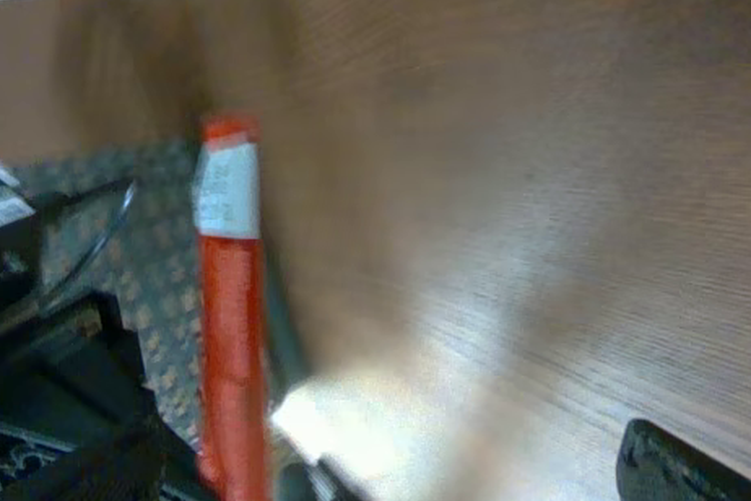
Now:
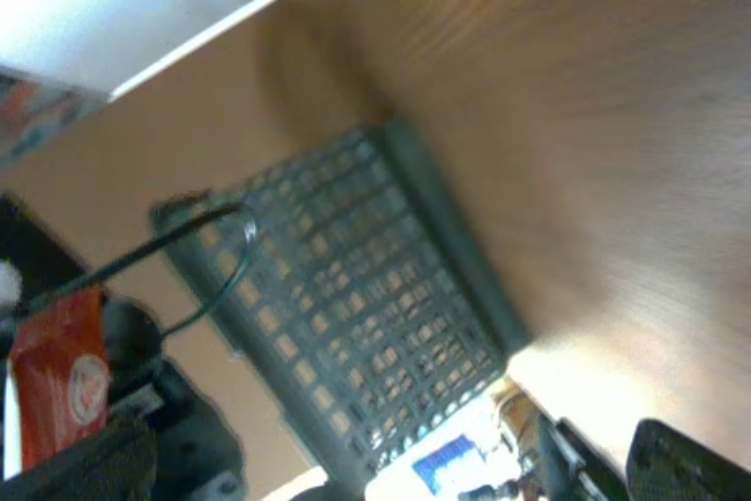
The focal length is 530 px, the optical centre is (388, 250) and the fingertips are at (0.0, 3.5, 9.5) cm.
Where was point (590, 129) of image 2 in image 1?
[431, 183]
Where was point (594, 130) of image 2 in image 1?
[434, 185]
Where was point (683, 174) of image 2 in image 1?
[500, 229]
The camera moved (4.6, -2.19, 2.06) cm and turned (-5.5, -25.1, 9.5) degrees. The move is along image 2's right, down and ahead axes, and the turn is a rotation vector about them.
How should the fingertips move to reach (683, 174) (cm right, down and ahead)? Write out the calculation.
Match in image 1: (500, 229)
Lens distortion: small
With the camera's turn undone = (500, 229) rotated by (5.5, 25.1, -9.5) degrees = (778, 121)
Parallax in x = 778 − 683 = 95 px
Pixels from centre = 778 − 388 = 390 px
Depth = (focal length × move right − pixels from centre × move ahead) / parallax = (530 × 4.6 − 390 × 2.06) / 95 = (2438 − 803.4) / 95 = 1634.6 / 95 = 17.2 cm
Right of the camera = (x − centre x) × depth / focal length = (683 − 388) × 17.2 / 530 = 9.6 cm
Down from the camera = (y − centre y) × depth / focal length = (174 − 250) × 17.2 / 530 = -2.5 cm
From the fingertips = (right, down, depth) − fingertips = (9.6, -2.5, 17.2) − (0.0, 3.5, 9.5) = (9.6, -6.0, 7.7) cm
Between the fingers? no
